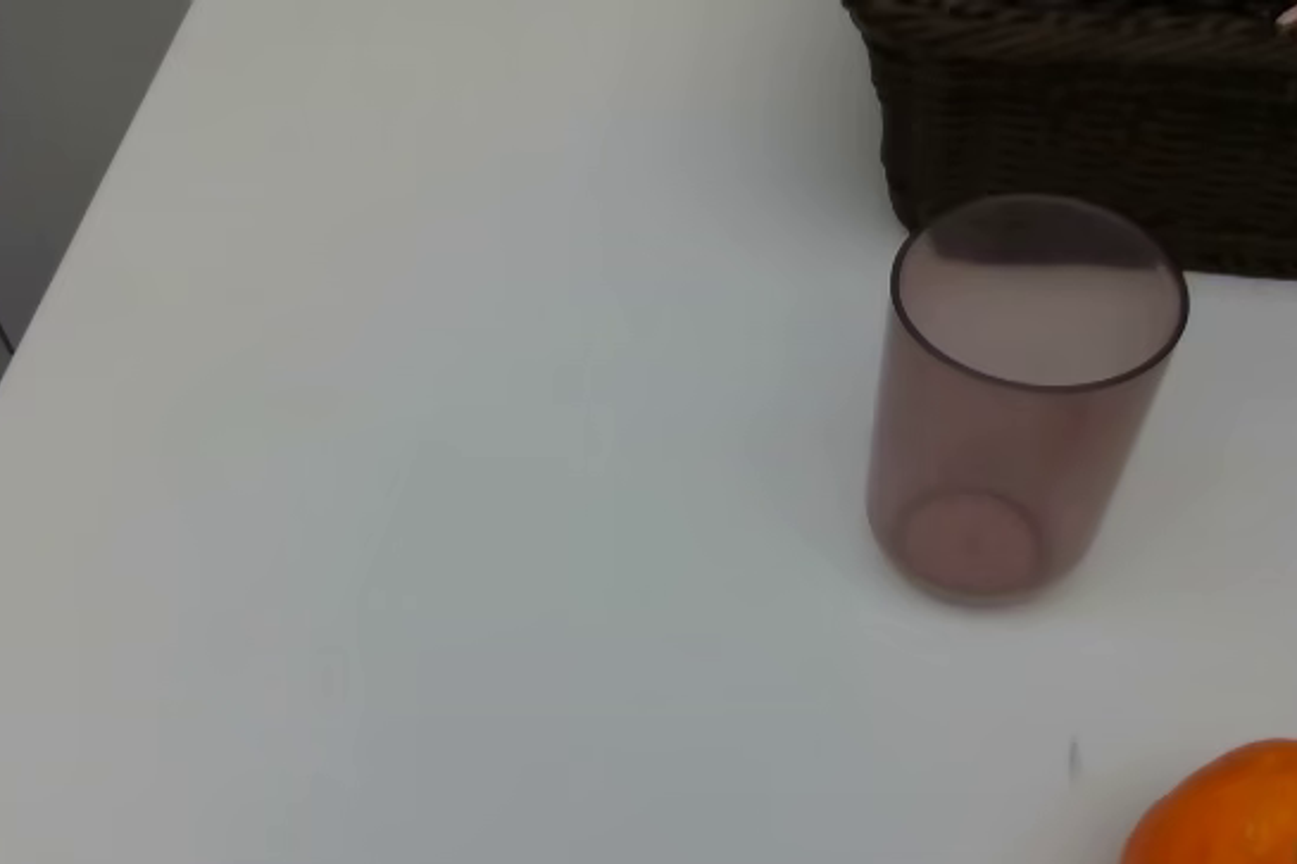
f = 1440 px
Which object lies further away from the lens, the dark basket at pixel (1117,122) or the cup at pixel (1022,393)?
dark basket

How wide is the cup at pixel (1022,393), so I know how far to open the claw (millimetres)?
60

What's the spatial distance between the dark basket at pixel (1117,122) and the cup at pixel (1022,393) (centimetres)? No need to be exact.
13

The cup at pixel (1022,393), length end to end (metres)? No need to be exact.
0.10

